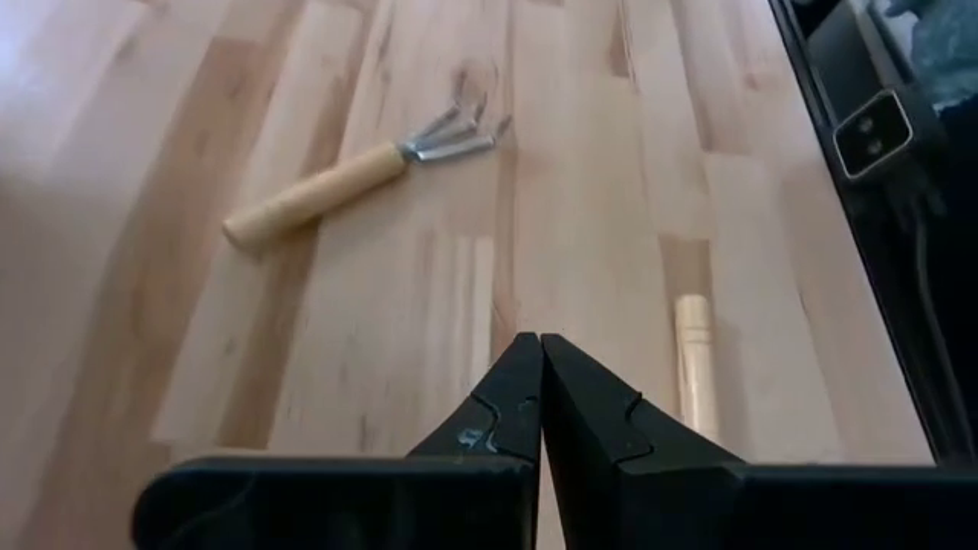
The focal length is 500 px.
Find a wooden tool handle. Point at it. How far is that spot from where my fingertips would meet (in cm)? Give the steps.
Where the fingertips would meet: pixel (538, 366), depth ≈ 11.0 cm
Wooden tool handle: pixel (338, 184), depth ≈ 24.5 cm
Forward = object depth − fingertip depth = 24.5 − 11.0 = 13.5 cm
Right of the fingertips ≈ -8.6 cm
Down from the fingertips ≈ -6.6 cm
Straight-line distance = √(forward² + right² + down²) = √(13.5² + (-8.6)² + (-6.6)²) = 17.3 cm
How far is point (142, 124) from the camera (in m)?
0.254
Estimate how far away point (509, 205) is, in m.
0.278
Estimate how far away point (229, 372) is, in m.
0.207
